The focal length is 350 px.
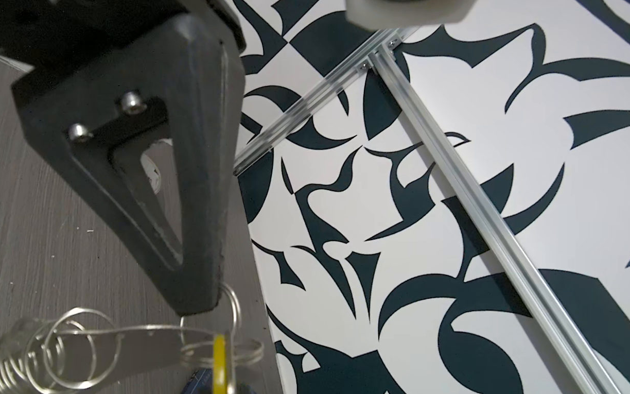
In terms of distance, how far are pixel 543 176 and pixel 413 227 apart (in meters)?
0.17

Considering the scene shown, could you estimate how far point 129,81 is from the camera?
0.09 metres

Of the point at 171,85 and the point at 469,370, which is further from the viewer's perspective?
the point at 469,370

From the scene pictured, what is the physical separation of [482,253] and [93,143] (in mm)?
573

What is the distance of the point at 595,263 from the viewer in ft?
1.70

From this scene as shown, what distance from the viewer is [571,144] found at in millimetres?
566

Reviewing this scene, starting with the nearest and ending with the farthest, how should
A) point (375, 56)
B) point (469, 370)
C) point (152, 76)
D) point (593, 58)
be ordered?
point (152, 76) → point (469, 370) → point (593, 58) → point (375, 56)

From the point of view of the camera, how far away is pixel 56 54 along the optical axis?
8.6cm

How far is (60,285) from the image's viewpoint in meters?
0.36

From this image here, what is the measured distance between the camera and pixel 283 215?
2.584 ft

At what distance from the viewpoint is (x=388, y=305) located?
0.62 meters

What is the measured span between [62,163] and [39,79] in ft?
0.08

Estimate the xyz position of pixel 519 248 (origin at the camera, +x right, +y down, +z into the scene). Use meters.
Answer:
(0.251, 0.064, 0.533)

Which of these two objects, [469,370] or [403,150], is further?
[403,150]

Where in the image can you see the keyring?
[94, 331]

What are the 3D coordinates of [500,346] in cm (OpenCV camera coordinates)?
(23.3, 18.7, 53.6)

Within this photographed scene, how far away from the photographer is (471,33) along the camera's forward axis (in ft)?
2.25

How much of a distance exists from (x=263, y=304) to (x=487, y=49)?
1.868ft
